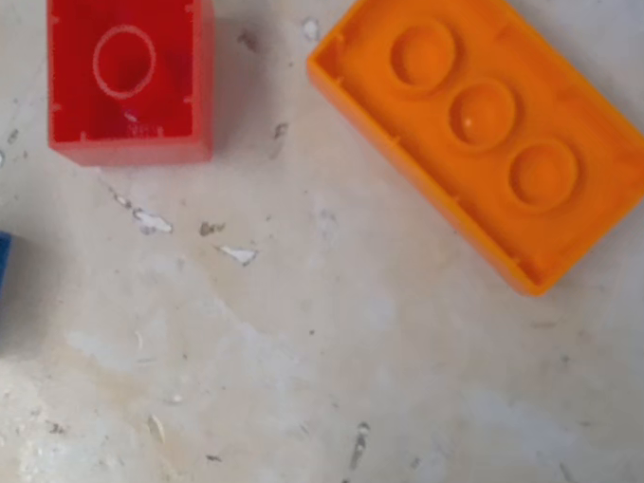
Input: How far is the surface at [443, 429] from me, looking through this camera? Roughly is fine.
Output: 149 mm
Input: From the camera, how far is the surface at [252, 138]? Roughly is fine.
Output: 153 mm
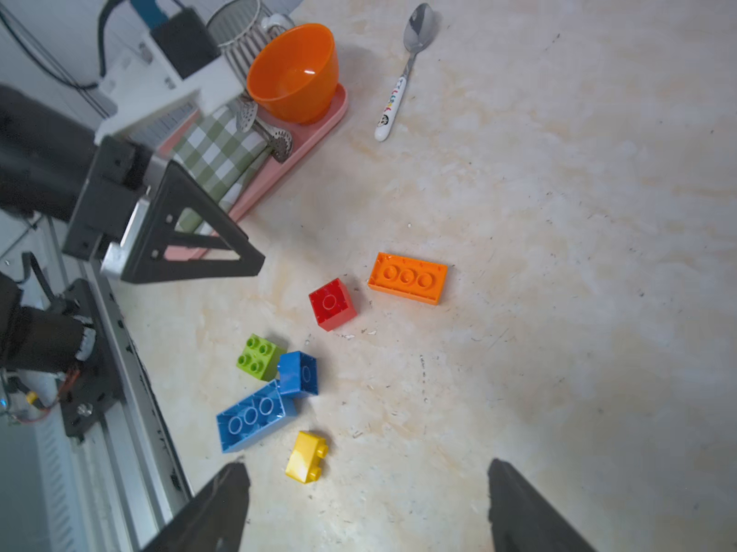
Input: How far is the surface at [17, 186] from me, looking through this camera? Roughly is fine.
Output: 165 mm
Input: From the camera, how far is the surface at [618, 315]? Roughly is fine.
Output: 215 mm
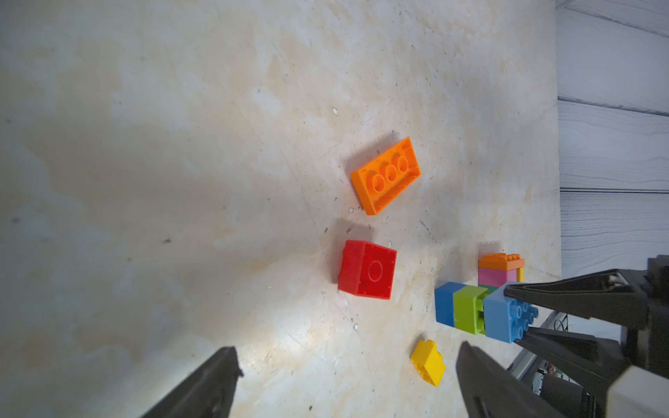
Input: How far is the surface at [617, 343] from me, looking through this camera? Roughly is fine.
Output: 182 mm
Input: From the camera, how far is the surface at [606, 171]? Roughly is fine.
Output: 535 mm
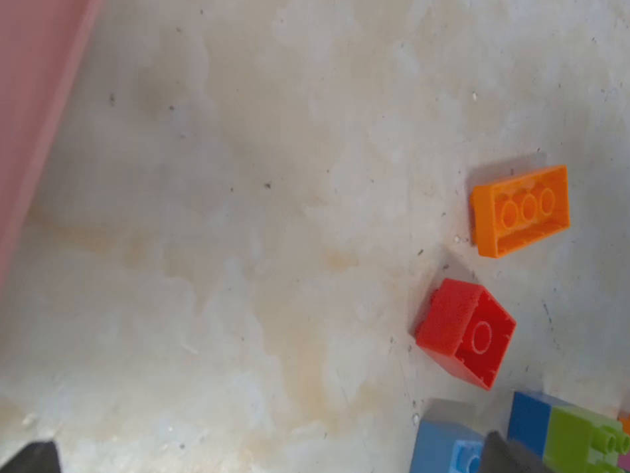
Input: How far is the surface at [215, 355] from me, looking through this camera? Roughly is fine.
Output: 149 mm
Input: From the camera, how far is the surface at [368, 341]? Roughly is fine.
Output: 192 mm
